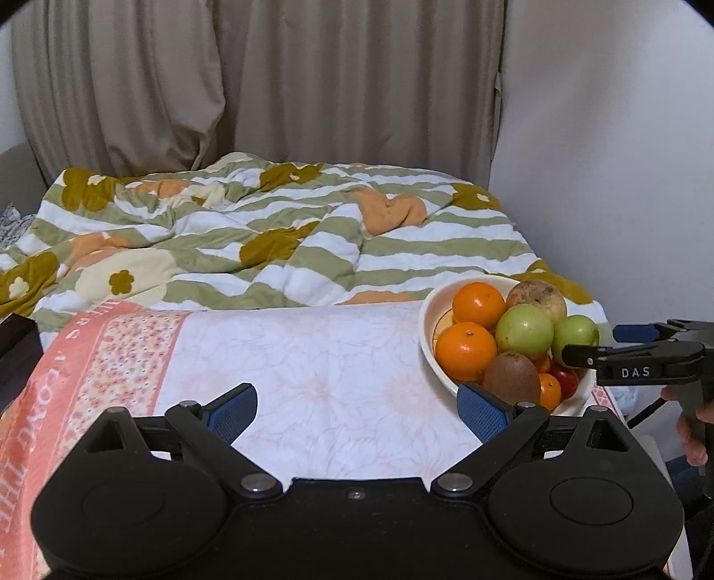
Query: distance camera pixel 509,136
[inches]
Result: 41.6in
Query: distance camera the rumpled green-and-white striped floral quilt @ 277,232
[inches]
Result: 30.8in
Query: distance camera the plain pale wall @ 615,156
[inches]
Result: 23.1in
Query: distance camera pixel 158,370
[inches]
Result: 11.5in
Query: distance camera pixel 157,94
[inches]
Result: 35.7in
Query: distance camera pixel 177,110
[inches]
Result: 37.2in
